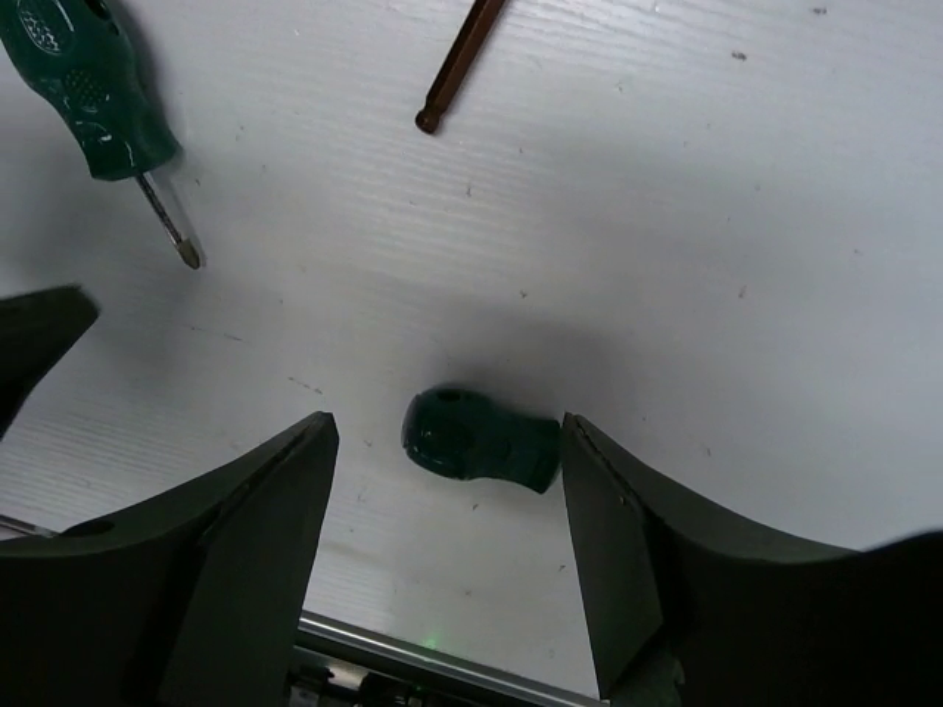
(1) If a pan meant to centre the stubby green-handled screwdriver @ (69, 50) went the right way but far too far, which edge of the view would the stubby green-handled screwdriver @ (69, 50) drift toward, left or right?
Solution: right
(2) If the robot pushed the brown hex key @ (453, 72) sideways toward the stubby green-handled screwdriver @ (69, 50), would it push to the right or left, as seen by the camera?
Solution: left
